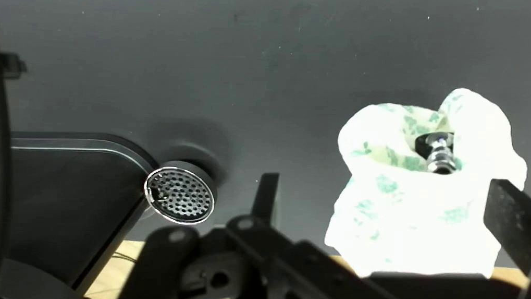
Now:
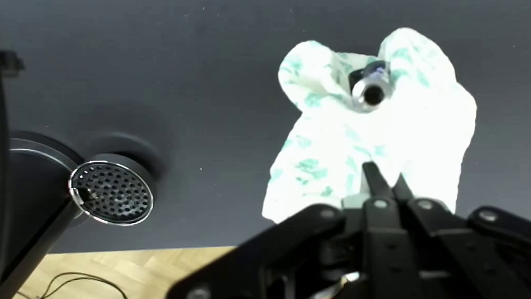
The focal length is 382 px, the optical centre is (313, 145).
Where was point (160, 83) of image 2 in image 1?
[233, 105]
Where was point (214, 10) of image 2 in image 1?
[288, 49]
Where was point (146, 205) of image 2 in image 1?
[207, 208]
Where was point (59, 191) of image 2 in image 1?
[136, 190]
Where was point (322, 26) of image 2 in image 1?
[382, 70]
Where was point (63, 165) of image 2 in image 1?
[140, 166]
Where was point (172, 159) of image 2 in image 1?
[233, 170]
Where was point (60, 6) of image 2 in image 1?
[159, 36]
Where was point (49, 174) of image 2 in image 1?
[128, 173]
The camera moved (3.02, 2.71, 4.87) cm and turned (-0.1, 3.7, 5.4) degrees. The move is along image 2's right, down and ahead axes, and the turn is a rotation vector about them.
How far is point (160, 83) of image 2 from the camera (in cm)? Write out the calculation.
In image 1: (233, 105)
Lens distortion: small
Corrected for the turn = (233, 105) rotated by (0.1, -3.7, -5.4) degrees = (203, 113)
Shift in x = 203 − 160 = 43 px
Pixels from centre = 203 − 313 = -110 px
Depth = (focal length × move right − pixels from centre × move ahead) ÷ shift = (382 × 3.02 − (-110) × 4.87) ÷ 43 = (1153.64 − (-535.7)) ÷ 43 = 1689.34 ÷ 43 = 39.3 cm
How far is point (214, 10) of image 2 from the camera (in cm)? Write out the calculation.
In image 1: (288, 49)
Lens distortion: small
Corrected for the turn = (288, 49) rotated by (0.1, -3.7, -5.4) degrees = (254, 52)
Shift in y = 52 − 10 = 42 px
Pixels from centre = 52 − 145 = -93 px
Depth = (focal length × move down − pixels from centre × move ahead) ÷ shift = (382 × 2.71 − (-93) × 4.87) ÷ 42 = (1035.22 − (-452.91)) ÷ 42 = 1488.13 ÷ 42 = 35.4 cm
